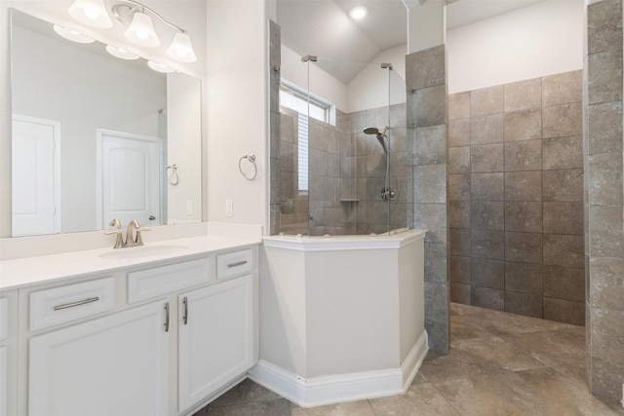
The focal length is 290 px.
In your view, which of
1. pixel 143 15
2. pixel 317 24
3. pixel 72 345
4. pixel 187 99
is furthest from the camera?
pixel 317 24

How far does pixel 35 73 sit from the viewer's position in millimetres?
1405

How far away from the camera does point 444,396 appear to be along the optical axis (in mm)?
1690

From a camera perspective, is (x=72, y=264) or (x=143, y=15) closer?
(x=72, y=264)

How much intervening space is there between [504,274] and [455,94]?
1.91 meters

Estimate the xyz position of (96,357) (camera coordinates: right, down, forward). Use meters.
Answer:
(-0.82, 0.57, 1.12)

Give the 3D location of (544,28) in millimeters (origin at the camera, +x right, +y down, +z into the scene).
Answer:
(2140, -1651, 2688)

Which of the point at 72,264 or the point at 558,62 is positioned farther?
the point at 558,62

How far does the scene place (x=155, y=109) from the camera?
1.90 meters

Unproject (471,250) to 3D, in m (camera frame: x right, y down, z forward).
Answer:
(1.68, 0.45, 3.07)

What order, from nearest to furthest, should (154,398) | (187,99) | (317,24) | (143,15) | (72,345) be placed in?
1. (72,345)
2. (154,398)
3. (143,15)
4. (187,99)
5. (317,24)

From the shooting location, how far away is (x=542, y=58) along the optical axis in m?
2.70

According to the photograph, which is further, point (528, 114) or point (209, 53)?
point (528, 114)

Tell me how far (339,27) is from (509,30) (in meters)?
1.65

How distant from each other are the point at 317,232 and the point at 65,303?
1.23 metres

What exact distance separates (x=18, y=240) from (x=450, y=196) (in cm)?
338

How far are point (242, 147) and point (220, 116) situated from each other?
12.9 inches

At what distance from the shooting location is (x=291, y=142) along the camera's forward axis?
2.06 metres

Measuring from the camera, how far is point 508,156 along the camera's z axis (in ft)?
9.34

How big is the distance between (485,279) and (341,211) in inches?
76.6

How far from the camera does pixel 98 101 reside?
1.63 meters

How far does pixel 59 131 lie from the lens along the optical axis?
1473mm

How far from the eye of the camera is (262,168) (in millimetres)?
1891
